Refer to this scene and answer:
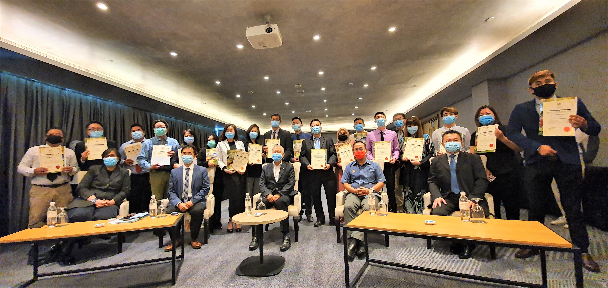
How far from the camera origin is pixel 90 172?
3348 millimetres

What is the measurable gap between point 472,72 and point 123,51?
7.58 m

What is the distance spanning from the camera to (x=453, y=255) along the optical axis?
2.61 metres

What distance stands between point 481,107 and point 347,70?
322 cm

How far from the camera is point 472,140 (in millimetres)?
3281

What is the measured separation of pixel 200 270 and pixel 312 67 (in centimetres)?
460

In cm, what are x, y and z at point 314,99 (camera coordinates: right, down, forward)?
(38, -165, 823)

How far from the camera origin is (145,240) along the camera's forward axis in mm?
3588

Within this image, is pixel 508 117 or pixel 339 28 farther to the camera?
pixel 339 28

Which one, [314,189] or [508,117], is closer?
[508,117]

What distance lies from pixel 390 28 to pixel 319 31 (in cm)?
123

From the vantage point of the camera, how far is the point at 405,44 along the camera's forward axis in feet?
14.7

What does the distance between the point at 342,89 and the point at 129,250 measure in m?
6.43

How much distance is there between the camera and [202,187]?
11.4 ft

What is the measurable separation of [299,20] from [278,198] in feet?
9.28

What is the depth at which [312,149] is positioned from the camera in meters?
3.81

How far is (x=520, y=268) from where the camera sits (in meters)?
2.25

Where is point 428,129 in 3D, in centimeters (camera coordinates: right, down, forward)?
(589, -70, 1057)

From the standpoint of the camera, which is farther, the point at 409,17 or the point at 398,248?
the point at 409,17

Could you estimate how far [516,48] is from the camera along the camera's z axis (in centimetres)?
404

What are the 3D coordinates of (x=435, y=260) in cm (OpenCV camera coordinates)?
(145, 129, 247)
